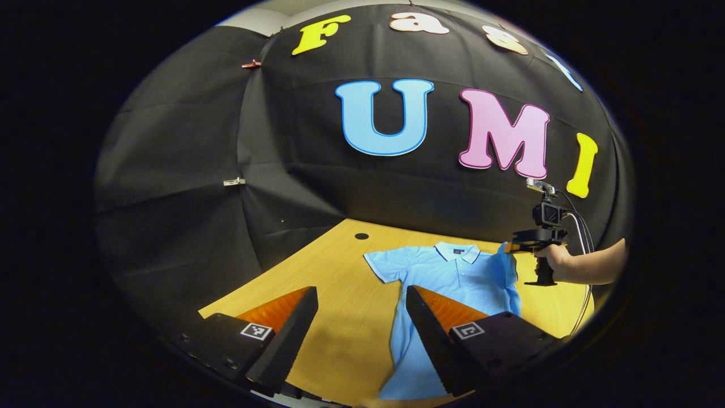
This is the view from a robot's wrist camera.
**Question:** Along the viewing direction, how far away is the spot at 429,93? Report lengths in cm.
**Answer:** 43.3 cm

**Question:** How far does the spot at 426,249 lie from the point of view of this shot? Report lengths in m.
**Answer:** 0.567 m

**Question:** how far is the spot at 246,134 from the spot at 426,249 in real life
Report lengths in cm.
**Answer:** 87.0 cm

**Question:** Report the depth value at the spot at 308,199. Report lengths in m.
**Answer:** 0.754 m

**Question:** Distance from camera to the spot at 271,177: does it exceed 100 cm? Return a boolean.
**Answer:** false

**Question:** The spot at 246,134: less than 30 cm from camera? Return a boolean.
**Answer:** false

